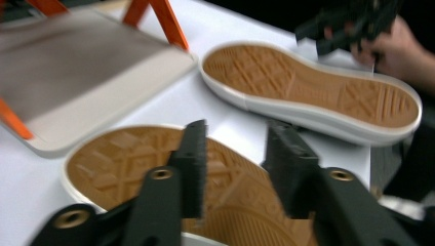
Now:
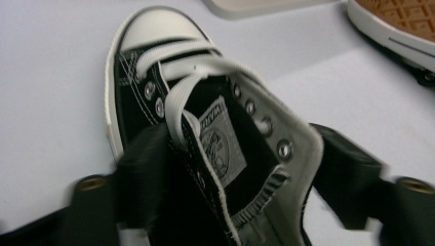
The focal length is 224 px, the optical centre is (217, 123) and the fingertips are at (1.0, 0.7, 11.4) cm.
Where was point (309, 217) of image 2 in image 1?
out of view
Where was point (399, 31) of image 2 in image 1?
[250, 97]
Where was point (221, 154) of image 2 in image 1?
out of view
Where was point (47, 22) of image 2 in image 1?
out of view
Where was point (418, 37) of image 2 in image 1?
[266, 99]
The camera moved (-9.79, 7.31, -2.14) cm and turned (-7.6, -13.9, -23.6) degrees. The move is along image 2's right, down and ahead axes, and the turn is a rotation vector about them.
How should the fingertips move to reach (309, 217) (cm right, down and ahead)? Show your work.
Same point in image 1: out of view, so can't triangulate
Estimated depth: about 15.4 cm
Right of the camera: about 6.4 cm
Down from the camera: about 6.6 cm
From the fingertips = (right, down, depth) - fingertips = (6.4, 6.6, 15.4) - (1.0, 0.7, 11.4) = (5.4, 5.9, 4.0) cm
Would closing now pinch that exact spot? no
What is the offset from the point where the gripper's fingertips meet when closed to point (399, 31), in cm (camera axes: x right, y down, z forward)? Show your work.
Same point in image 1: (250, 97)
Lens distortion: small
With the camera's turn undone = (250, 97) rotated by (7.6, 13.9, 23.6) degrees = (324, 93)
Shift in x = 324 - 399 = -75 px
Pixels from centre = 324 - 217 = 107 px
Depth = (focal length * move right - pixels from centre * move ahead) / shift = (224 * (-9.79) - 107 * (-2.14)) / (-75) = (-2192.96 - (-228.98)) / (-75) = -1963.98 / (-75) = 26.2 cm
Right of the camera: about 21.6 cm
Down from the camera: about -10.9 cm
From the fingertips = (right, down, depth) - fingertips = (21.6, -10.9, 26.2) - (1.0, 0.7, 11.4) = (20.6, -11.6, 14.8) cm
Would closing now pinch that exact spot? no
